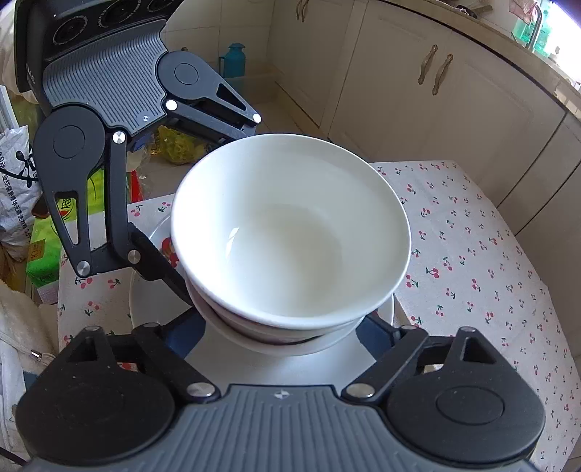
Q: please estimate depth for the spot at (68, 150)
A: about 9.2 centimetres
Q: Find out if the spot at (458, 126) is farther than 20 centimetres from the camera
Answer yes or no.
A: yes
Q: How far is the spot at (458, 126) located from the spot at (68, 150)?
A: about 77.2 centimetres
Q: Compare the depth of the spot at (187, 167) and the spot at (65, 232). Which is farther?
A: the spot at (187, 167)
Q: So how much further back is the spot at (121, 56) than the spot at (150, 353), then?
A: about 3.1 centimetres
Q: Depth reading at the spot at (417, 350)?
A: about 7.4 centimetres
